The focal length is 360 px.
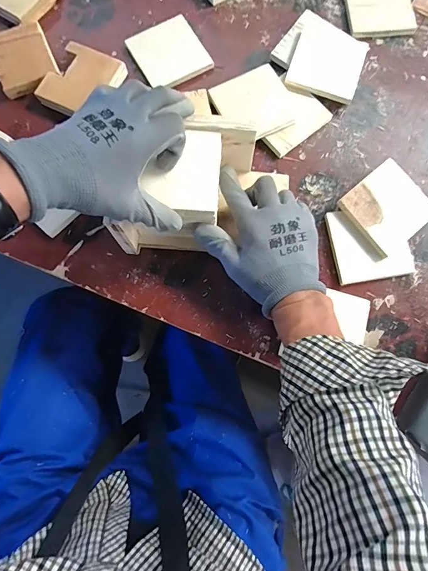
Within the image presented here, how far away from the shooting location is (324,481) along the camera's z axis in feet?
0.81

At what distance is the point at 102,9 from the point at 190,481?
65.8 cm

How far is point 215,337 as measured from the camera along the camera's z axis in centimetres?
41.3

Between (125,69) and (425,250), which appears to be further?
(125,69)

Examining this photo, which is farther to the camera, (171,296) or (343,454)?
(171,296)

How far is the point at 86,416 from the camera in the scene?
52.4cm

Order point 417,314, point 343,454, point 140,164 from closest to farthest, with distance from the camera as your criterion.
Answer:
point 343,454, point 140,164, point 417,314

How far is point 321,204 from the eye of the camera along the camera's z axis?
0.45 metres

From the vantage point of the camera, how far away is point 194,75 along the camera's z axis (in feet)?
1.61

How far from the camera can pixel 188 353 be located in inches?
21.94

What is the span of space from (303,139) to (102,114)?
0.864ft

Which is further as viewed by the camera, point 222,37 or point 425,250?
point 222,37

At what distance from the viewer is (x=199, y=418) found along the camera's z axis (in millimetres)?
485

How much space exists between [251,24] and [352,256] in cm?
36.0

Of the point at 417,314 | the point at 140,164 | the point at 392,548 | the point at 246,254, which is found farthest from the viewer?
the point at 417,314

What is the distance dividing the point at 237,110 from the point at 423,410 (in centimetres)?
40.9

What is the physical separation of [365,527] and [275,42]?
1.830 feet

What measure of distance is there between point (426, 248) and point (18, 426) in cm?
57.6

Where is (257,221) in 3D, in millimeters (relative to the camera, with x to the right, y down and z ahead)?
(46, -67, 370)

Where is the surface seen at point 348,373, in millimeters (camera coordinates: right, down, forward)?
(108, 71, 279)

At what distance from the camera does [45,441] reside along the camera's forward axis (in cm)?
47.7

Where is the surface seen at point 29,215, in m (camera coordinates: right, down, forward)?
(-0.140, -0.053, 0.280)

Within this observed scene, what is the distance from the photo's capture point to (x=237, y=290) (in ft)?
1.40
